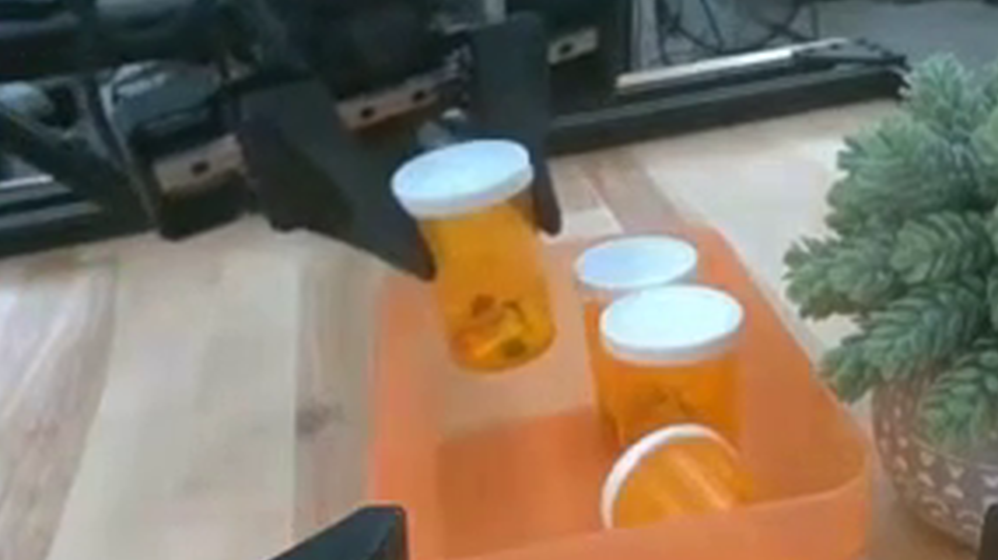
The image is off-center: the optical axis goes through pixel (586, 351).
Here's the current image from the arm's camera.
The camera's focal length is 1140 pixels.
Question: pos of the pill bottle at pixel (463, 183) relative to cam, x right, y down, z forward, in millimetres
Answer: [-38, -53, 354]

